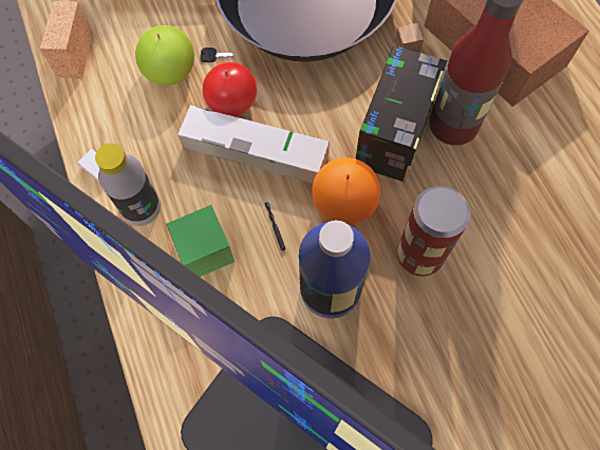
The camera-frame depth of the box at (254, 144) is 767mm.
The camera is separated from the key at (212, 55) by 850mm.
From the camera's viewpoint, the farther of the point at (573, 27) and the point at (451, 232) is the point at (573, 27).
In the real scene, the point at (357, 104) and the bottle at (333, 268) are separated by 298mm, point to point.
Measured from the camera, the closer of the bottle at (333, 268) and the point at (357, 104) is the bottle at (333, 268).
